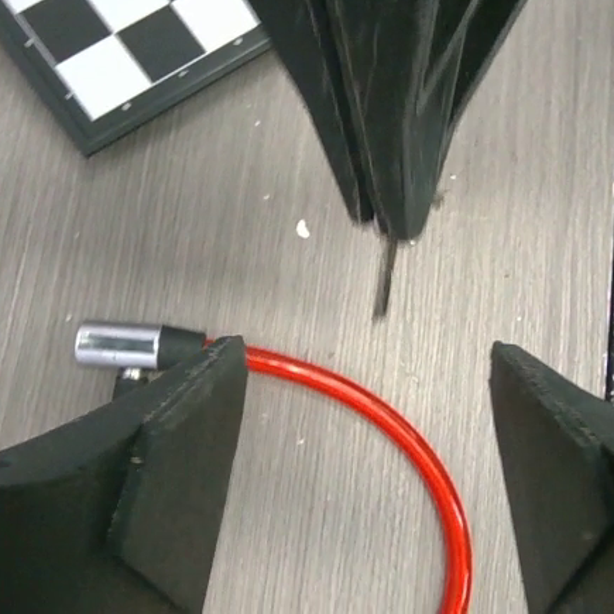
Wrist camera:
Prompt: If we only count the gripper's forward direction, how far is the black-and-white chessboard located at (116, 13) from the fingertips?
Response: 24.0 centimetres

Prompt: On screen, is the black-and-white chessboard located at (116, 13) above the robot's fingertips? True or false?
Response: true

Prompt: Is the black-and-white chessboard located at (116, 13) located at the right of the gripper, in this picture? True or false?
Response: false

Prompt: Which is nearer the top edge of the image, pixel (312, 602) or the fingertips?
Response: the fingertips

